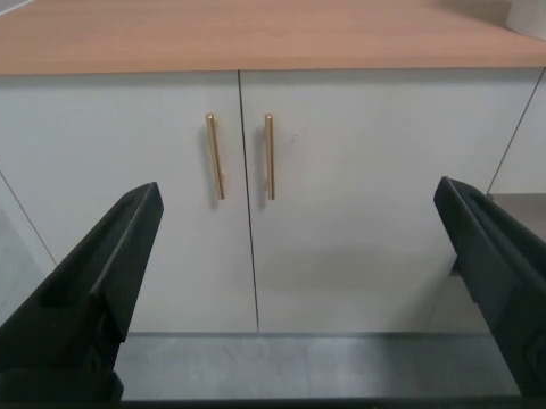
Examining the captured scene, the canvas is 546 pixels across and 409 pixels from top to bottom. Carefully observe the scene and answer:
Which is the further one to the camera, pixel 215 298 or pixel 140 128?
pixel 215 298

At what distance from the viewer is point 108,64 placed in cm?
43.7

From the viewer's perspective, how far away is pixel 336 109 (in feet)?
1.612

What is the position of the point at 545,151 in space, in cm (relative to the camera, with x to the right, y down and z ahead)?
(40.9, -7.9, 55.0)

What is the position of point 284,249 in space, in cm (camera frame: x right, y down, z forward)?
(2.1, 8.1, 67.1)

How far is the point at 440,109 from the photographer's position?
497mm

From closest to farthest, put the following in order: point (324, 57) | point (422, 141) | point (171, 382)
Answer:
point (324, 57), point (422, 141), point (171, 382)

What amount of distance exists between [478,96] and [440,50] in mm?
92

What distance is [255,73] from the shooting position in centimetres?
45.4

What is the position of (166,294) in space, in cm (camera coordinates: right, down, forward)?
(-21.5, 18.3, 74.5)

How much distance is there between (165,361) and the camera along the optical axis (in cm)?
89.7

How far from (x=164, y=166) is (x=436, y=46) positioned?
1.293 ft

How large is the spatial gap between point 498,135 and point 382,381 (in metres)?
0.621

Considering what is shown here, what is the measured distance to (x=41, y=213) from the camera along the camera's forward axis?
0.595 m

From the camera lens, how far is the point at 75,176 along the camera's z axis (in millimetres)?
550

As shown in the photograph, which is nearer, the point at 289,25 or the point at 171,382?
the point at 289,25

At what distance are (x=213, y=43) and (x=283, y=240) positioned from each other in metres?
0.340

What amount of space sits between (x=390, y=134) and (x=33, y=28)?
20.27 inches

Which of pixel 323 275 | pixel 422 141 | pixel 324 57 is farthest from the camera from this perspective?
pixel 323 275

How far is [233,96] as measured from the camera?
1.554 feet

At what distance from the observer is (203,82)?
1.510 feet

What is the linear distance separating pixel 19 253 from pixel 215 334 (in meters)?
0.490

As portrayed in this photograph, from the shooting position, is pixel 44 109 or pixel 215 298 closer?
pixel 44 109
